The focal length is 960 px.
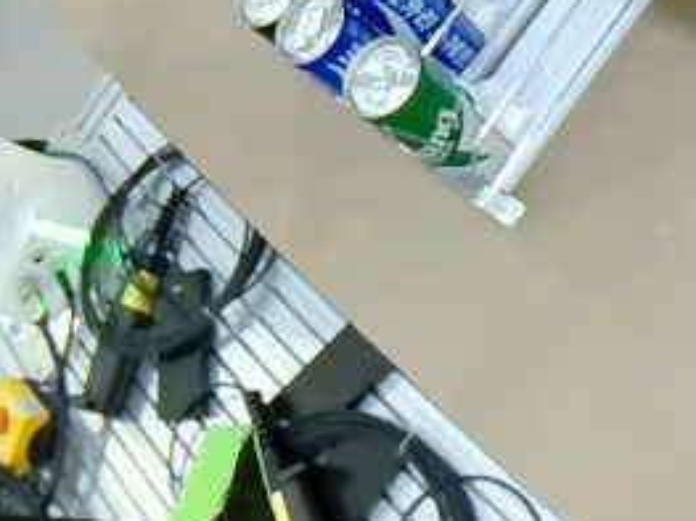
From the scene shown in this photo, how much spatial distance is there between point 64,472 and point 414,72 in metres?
0.71

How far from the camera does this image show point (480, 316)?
641mm

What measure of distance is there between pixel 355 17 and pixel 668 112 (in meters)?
0.21

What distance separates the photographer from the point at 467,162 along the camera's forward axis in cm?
62.1

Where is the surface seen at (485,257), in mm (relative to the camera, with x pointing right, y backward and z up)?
(93, -651, 1)

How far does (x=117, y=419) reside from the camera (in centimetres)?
101.8

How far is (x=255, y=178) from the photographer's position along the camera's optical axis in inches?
31.04

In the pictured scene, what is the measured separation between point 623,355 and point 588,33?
22.7 centimetres

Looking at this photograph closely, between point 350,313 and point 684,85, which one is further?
point 350,313

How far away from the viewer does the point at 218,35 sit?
861 millimetres

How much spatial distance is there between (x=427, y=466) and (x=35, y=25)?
2.40 meters

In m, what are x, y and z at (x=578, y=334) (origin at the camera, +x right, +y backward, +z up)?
(0.144, -0.598, -0.049)

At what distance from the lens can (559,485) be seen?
1.906 ft

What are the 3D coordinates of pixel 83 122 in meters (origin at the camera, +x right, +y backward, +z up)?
(-0.337, -1.179, 0.163)

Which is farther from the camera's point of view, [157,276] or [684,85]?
[157,276]

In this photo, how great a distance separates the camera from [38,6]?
280.5cm

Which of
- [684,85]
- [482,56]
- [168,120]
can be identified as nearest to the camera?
[684,85]

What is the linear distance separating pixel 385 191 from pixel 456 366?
147 mm

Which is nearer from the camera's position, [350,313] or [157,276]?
[350,313]

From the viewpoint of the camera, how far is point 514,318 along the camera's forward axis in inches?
24.67

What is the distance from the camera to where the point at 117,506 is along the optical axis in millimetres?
992

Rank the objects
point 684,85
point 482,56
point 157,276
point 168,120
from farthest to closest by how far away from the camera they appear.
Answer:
1. point 157,276
2. point 168,120
3. point 482,56
4. point 684,85

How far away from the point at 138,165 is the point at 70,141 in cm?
14.7
